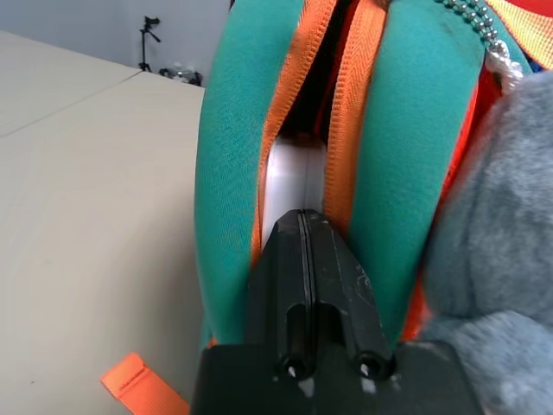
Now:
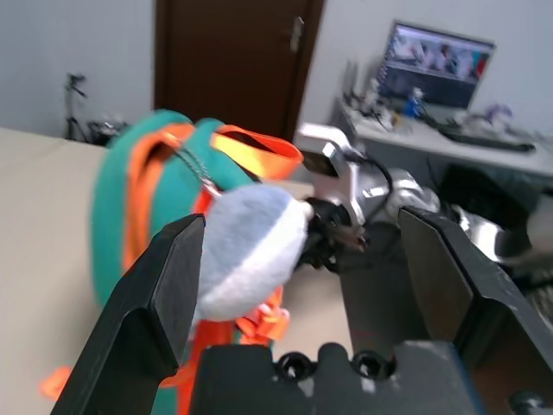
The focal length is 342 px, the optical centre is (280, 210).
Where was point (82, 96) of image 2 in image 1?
[156, 40]
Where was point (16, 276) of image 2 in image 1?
[82, 217]
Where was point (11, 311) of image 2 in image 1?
[74, 263]
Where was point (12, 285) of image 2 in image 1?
[77, 229]
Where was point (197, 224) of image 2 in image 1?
on the gripper
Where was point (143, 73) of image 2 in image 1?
[219, 18]
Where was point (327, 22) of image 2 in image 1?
out of view
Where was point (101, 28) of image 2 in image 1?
out of view
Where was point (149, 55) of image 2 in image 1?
out of view
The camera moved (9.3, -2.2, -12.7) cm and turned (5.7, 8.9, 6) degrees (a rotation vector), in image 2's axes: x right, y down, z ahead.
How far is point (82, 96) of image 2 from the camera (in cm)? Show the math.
In image 1: (156, 40)
Lens distortion: small
With the camera's turn undone = (156, 40) rotated by (-5.7, -8.9, -6) degrees = (82, 87)
Shift in y = 87 − 96 = -9 px, too small to triangulate
Estimated depth ≈ 260.0 cm
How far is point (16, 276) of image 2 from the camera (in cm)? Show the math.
In image 1: (82, 217)
Lens distortion: too large to triangulate
Estimated depth ≈ 41.3 cm
